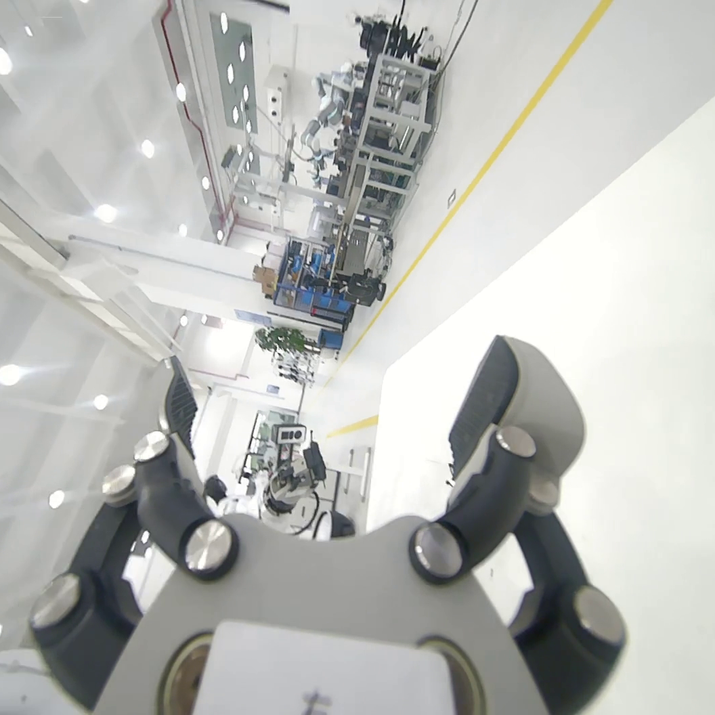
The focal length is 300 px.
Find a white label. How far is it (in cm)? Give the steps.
Location: (260, 669)
Opposite edges: (206, 668), (447, 668)
Span in the image = 447 − 206 = 241 px
True span ≈ 3.6 cm
Distance from the camera = focal length × true span / span in the image = 300 × 3.6 / 241 = 4.5 cm
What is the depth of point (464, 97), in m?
2.75
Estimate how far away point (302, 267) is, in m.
4.94
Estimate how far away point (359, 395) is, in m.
3.77
